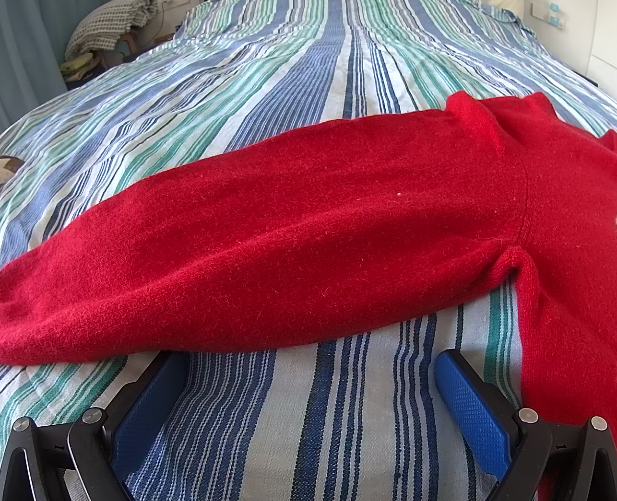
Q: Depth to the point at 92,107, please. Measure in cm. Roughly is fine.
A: 41 cm
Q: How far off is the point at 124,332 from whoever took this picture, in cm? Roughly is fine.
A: 9 cm
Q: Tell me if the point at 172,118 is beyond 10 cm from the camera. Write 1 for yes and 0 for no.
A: 1
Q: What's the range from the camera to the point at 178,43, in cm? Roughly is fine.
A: 84 cm
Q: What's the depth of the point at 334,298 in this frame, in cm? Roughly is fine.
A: 10 cm
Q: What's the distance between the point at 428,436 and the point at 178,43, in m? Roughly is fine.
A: 1.24 m
